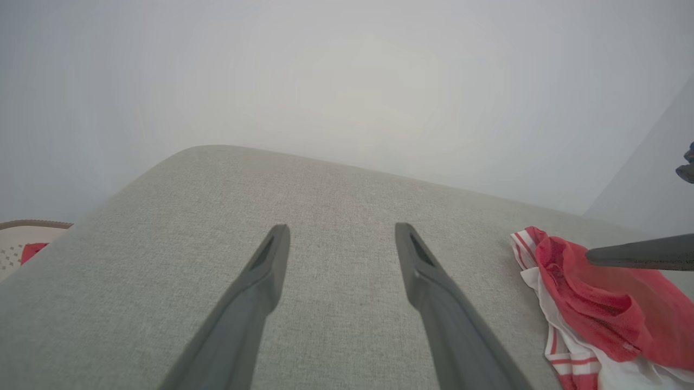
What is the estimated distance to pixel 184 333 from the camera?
0.618 feet

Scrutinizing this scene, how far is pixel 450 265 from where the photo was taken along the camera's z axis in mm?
305

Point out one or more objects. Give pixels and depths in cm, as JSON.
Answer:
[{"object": "garment", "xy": [596, 303], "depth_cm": 23.6}]

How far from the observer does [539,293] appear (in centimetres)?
27.7

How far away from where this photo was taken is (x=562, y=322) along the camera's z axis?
0.247 metres

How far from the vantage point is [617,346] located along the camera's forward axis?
0.715ft

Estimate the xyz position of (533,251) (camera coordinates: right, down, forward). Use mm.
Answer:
(231, 79, 318)

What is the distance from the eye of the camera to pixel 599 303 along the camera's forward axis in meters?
0.235

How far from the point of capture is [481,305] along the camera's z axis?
0.267 meters

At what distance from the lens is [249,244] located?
0.263 m
